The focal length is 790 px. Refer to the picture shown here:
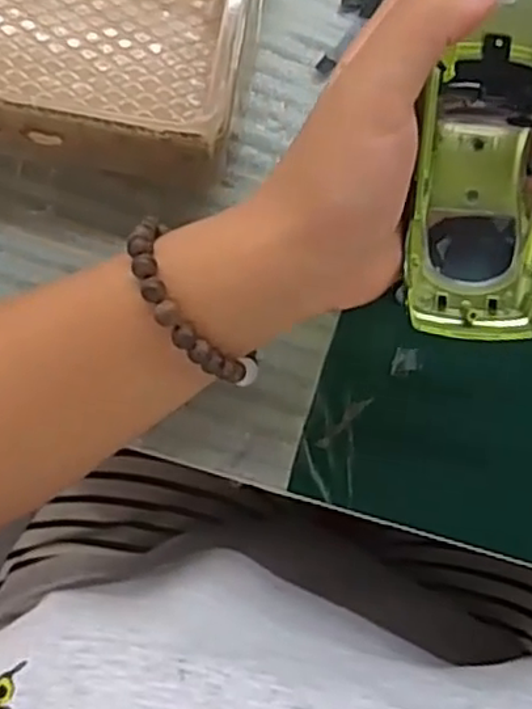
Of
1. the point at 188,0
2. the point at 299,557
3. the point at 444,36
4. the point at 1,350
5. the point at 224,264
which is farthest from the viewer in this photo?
the point at 299,557

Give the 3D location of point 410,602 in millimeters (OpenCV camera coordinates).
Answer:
(83, 140, 455)

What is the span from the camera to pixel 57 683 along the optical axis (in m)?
0.225

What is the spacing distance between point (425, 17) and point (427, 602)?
346 mm

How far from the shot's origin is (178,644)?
24.7cm

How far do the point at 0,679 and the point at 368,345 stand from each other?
0.179 meters

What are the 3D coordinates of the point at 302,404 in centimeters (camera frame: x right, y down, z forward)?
(1.5, 2.0, 33.1)

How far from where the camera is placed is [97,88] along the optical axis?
32.1 cm

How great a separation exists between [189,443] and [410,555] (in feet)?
0.782

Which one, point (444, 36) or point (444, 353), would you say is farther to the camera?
point (444, 353)

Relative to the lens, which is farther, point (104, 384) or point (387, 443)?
point (387, 443)

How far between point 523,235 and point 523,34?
6.9cm

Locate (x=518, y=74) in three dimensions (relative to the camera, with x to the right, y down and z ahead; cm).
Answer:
(8.6, -9.6, 26.0)

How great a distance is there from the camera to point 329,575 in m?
0.461

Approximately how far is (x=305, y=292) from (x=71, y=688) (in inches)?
5.13

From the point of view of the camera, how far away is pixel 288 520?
50.3cm

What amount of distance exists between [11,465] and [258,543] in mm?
211

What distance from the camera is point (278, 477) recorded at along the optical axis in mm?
327

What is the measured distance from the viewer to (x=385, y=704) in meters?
0.243

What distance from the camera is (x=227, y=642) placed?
0.260 meters

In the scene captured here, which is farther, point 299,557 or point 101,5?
point 299,557

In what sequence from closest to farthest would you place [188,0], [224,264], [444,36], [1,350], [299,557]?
1. [444,36]
2. [224,264]
3. [1,350]
4. [188,0]
5. [299,557]

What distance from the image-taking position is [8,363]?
0.906 feet
